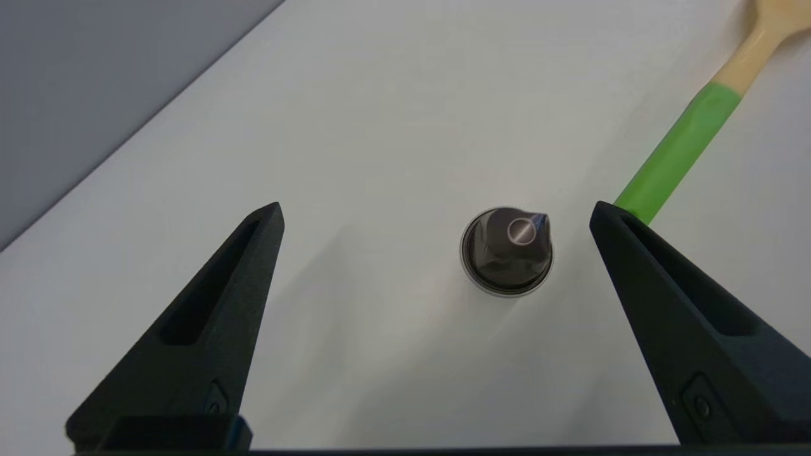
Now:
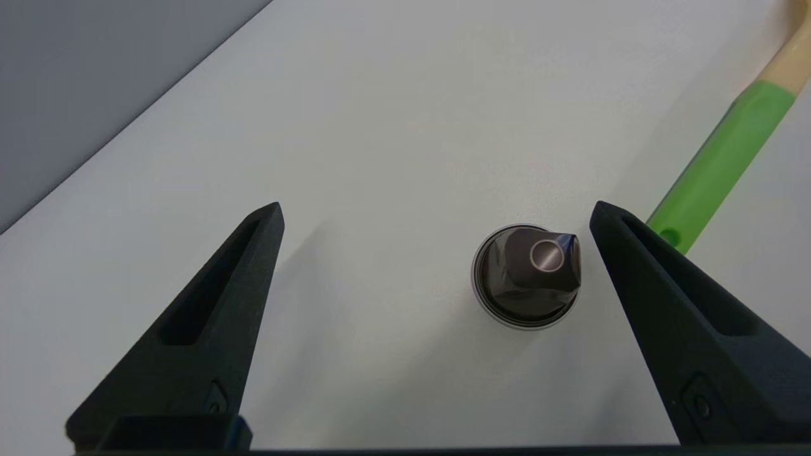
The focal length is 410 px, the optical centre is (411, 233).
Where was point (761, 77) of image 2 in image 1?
[715, 79]
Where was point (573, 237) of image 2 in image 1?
[544, 216]
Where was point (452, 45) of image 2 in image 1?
[445, 47]
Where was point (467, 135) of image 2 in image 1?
[458, 129]
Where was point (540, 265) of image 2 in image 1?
[515, 238]
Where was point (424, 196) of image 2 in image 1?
[420, 182]
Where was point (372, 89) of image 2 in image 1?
[373, 87]
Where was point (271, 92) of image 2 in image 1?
[282, 89]
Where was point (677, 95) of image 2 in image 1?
[643, 94]
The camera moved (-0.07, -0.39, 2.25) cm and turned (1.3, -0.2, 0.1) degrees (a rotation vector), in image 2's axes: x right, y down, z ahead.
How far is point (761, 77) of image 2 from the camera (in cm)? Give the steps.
Match in image 1: (715, 79)
Lens distortion: small
Without the rotation = (715, 79) rotated by (-1.3, 0.2, -0.1) degrees = (714, 89)
Shift in x = 714 - 761 = -47 px
Pixels from centre = 714 - 411 = 303 px
Depth = (focal length * move right - pixels from centre * move ahead) / shift = (410 * (-0.07) - 303 * 2.25) / (-47) = (-28.7 - 681.75) / (-47) = -710.45 / (-47) = 15.1 cm
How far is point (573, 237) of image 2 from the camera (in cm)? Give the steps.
Match in image 1: (544, 216)
Lens distortion: small
Without the rotation = (544, 216) rotated by (-1.3, 0.2, -0.1) degrees = (545, 225)
Shift in x = 545 - 573 = -28 px
Pixels from centre = 545 - 411 = 134 px
Depth = (focal length * move right - pixels from centre * move ahead) / shift = (410 * (-0.07) - 134 * 2.25) / (-28) = (-28.7 - 301.5) / (-28) = -330.2 / (-28) = 11.8 cm
